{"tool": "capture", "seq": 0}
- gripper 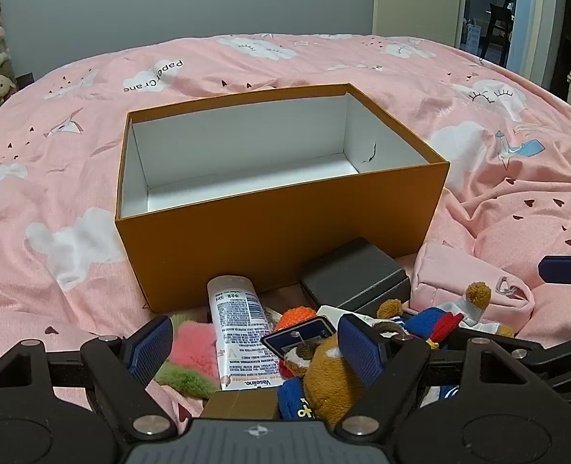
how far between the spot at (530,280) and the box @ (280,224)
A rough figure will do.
0.24 m
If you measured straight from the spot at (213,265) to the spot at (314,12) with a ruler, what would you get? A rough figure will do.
2.18 m
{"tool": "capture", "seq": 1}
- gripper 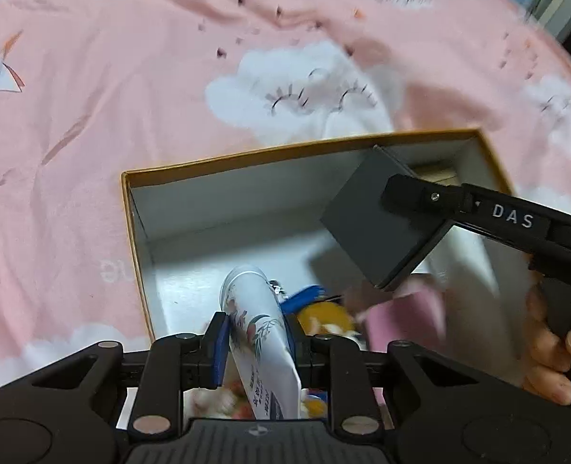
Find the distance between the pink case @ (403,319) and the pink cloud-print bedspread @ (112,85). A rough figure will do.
0.37 m
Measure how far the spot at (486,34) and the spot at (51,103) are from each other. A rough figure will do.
0.75 m
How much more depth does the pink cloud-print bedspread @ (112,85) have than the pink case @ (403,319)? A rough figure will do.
0.10 m
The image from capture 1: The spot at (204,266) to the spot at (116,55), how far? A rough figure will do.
0.30 m
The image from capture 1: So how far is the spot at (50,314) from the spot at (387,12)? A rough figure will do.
0.64 m
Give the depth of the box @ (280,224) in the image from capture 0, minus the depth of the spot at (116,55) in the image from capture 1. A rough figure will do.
-0.08 m
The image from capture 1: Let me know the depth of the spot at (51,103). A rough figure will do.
0.32 m
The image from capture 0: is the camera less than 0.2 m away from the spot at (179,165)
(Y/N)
N
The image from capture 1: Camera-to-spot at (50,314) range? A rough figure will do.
0.24 m
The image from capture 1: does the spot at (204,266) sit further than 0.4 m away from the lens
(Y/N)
N
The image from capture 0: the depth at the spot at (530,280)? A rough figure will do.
0.27 m
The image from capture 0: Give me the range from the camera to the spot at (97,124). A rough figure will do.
0.58 m
